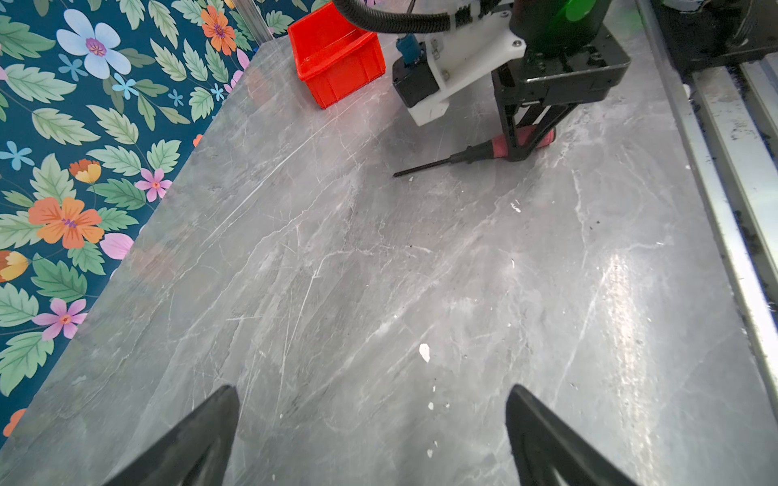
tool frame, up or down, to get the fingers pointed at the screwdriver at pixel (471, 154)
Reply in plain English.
In the gripper frame, the vertical direction toward the screwdriver at pixel (471, 154) is up.
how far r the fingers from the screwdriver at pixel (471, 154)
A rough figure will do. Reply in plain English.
From the end effector fingertips to the screwdriver at pixel (471, 154) it is 251 mm.
